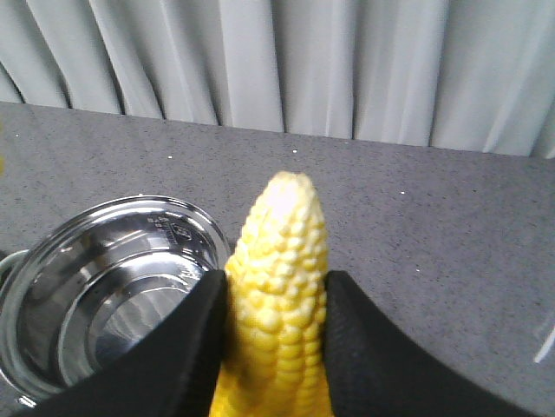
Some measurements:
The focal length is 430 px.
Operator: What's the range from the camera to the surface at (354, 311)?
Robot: 8.8 centimetres
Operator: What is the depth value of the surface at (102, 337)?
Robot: 49.5 centimetres
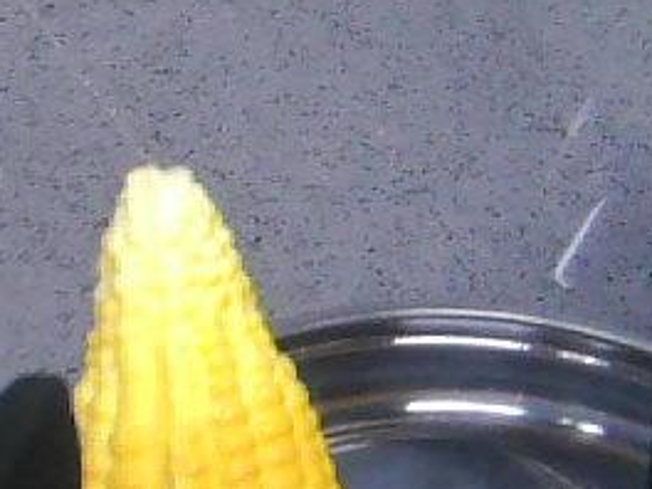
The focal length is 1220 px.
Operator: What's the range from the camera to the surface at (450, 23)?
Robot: 49.5 centimetres
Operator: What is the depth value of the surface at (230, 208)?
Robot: 40.2 centimetres
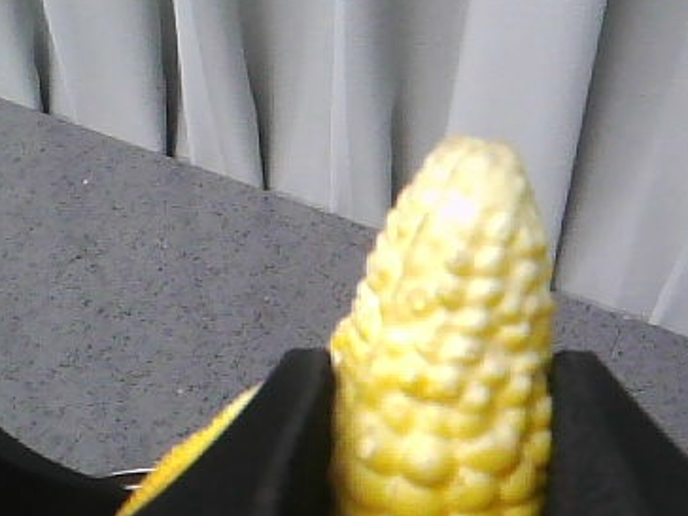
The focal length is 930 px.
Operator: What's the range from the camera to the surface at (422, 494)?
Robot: 9.2 centimetres
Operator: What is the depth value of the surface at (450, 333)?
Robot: 10.0 centimetres
